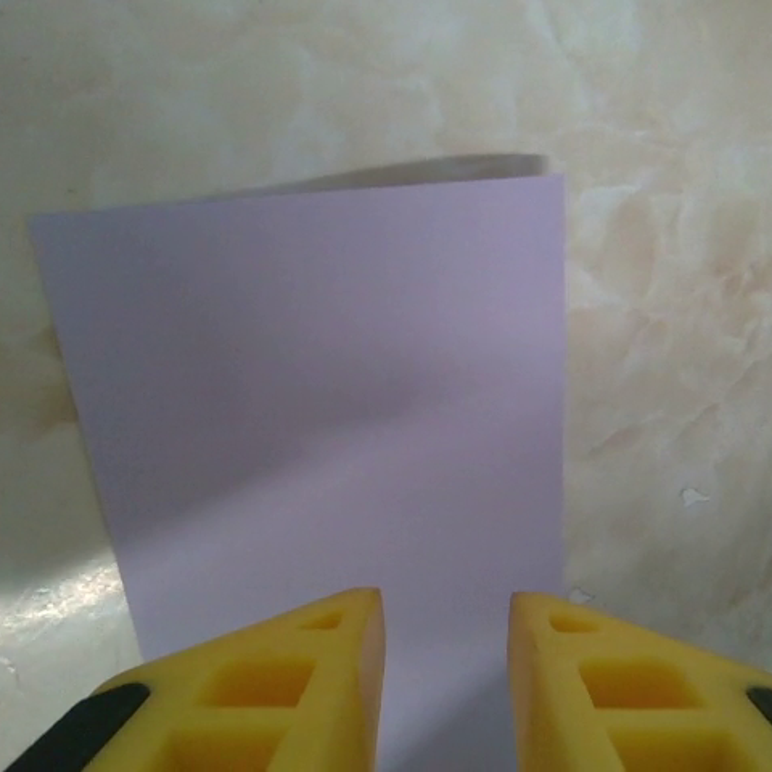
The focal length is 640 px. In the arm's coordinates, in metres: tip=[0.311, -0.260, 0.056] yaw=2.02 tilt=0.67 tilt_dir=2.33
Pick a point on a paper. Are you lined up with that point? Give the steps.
Paper: at (317, 377)
Where the gripper would land if lowered straight down: (320, 518)
Offset right in the picture ≈ 0.000 m
Offset up in the picture ≈ 0.029 m
Picture right, in the arm's axes = (cos(yaw), sin(yaw)) = (cos(2.02), sin(2.02)) = (-0.434, 0.901)
Picture up, in the arm's axes = (-sin(yaw), cos(yaw)) = (-0.901, -0.434)
Move = offset right × picture right + offset up × picture up = 0.000 × (-0.434, 0.901) + 0.029 × (-0.901, -0.434) = (-0.026, -0.013) m
Goal = tip + move = (0.311, -0.260) + (-0.026, -0.013) = (0.285, -0.273) m
Length of the move = √((-0.026)² + (-0.013)²) = 0.029 m
Lined up (within 0.02 m)? 0.029 ≥ 0.02, so no
